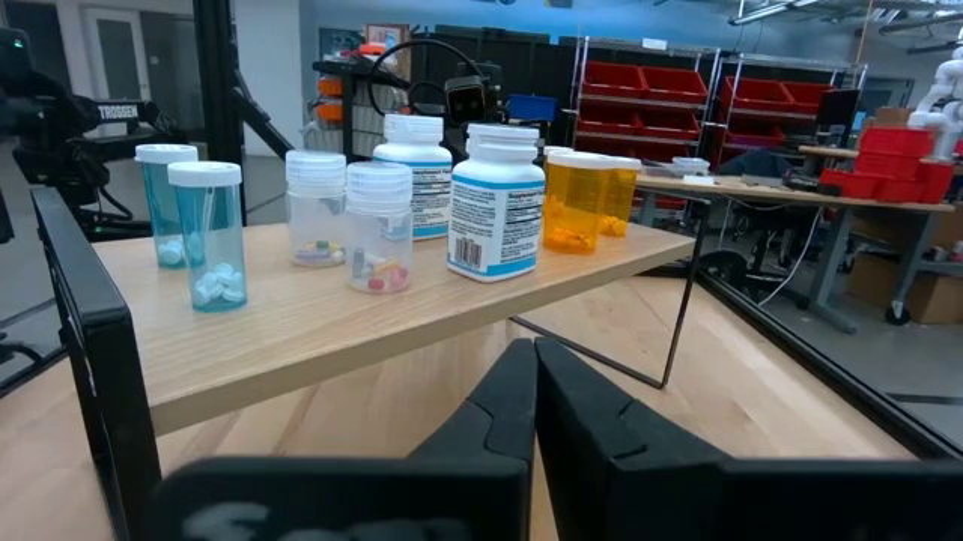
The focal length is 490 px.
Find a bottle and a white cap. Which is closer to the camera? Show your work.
Bottle: at (497, 181), depth ~ 24.8 cm
White cap: at (188, 173), depth ~ 18.7 cm
Compare the depths: 18.7 < 24.8
Answer: white cap
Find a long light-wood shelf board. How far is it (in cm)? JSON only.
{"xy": [312, 329], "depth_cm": 19.5}
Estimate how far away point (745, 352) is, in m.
0.53
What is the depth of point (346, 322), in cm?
20.4
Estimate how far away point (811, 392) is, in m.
0.46
